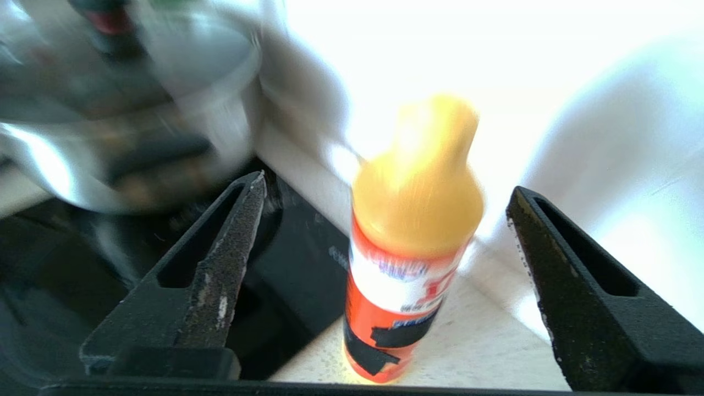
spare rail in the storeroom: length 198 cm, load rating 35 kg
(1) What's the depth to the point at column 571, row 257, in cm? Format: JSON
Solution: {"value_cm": 9.0}
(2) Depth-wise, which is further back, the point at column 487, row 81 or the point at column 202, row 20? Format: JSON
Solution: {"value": "point at column 202, row 20"}
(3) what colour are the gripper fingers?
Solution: The gripper fingers are black.
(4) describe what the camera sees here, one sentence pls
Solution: A gripper is open around a bottle standing on a light counter, next to a black stovetop with a blurry metal pot on it.
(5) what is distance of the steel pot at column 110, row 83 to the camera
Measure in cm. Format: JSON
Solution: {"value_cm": 34.0}
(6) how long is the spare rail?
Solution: 198 cm
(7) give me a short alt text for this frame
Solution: A bottle on a counter between two gripper fingers, with a pot on a stovetop behind.
